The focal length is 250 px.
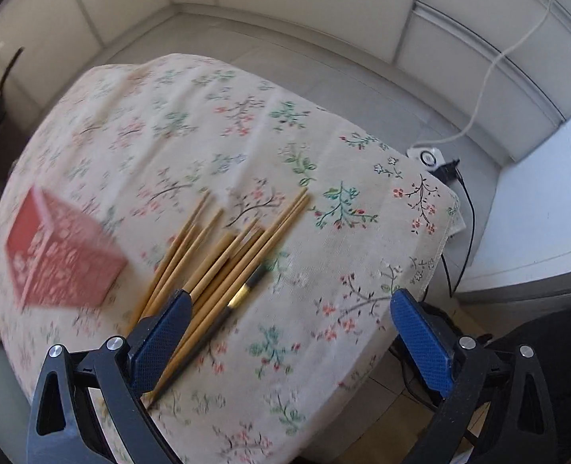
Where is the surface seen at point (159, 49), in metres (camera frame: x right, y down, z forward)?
(-0.531, -0.743, 0.702)

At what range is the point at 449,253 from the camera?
45.4cm

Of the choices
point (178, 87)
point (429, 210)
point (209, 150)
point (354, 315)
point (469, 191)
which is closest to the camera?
point (354, 315)

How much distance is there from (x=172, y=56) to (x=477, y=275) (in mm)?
694

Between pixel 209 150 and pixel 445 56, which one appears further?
pixel 445 56

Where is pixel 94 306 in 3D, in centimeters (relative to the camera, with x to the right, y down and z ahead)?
(-19.0, 7.5, 18.2)

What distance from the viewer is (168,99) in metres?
0.253

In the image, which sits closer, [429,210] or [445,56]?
[429,210]

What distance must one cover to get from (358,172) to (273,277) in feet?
0.394

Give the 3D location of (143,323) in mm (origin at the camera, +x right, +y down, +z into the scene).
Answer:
(-56, 36, 80)

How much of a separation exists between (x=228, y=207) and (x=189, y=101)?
15.4 centimetres

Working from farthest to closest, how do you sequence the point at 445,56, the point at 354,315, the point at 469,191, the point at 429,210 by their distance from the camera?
the point at 469,191
the point at 445,56
the point at 429,210
the point at 354,315

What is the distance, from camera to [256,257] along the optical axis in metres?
0.196

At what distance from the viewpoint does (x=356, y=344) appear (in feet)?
0.569

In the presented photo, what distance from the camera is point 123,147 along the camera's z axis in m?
0.238

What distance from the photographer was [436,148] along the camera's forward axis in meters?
0.471

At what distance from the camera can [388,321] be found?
0.589 feet

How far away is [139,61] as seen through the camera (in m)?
0.691

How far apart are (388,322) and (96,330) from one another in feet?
0.922

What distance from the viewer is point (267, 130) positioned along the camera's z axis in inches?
9.05

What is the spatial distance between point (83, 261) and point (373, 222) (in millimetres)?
246

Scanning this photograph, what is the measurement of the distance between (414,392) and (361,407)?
0.118m
